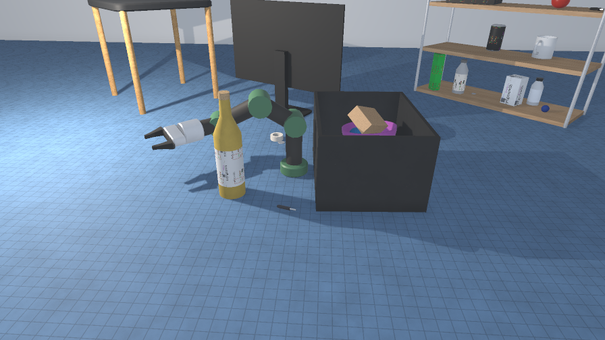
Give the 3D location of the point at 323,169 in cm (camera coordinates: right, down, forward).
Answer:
(5.4, -0.1, 95.9)

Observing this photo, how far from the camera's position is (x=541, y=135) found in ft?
4.964

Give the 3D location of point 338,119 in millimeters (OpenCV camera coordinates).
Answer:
(126, -178, 1306)

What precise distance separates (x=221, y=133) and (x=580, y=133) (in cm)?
146.8

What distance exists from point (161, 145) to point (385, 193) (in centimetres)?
65.7

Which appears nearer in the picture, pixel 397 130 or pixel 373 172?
pixel 373 172

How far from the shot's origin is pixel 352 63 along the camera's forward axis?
2694mm

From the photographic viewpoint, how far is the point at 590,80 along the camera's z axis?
2.322 meters

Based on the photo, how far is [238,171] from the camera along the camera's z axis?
1040 mm

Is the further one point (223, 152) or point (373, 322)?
point (223, 152)

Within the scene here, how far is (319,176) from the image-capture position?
0.968 m

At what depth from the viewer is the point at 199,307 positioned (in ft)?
2.373

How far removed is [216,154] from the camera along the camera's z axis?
40.14 inches

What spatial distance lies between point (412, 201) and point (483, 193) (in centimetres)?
26.5

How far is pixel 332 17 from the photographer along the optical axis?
1.424 m

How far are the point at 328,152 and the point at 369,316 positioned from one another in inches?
15.64

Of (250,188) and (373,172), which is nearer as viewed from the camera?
(373,172)
